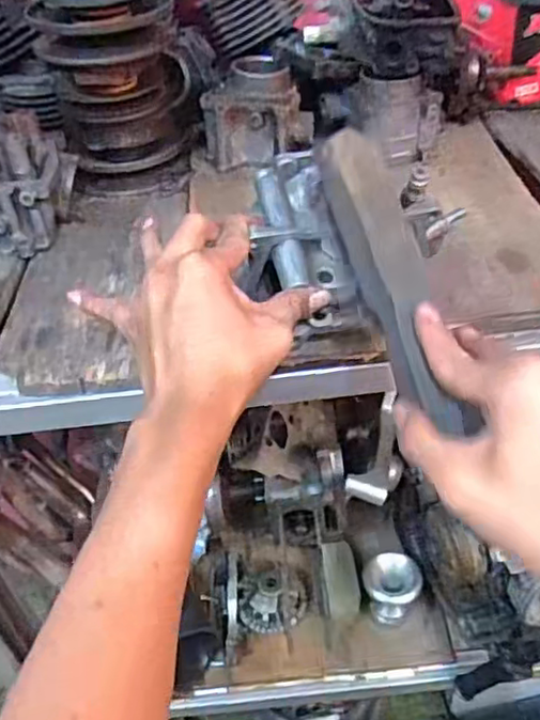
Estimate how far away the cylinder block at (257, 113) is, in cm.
77.1
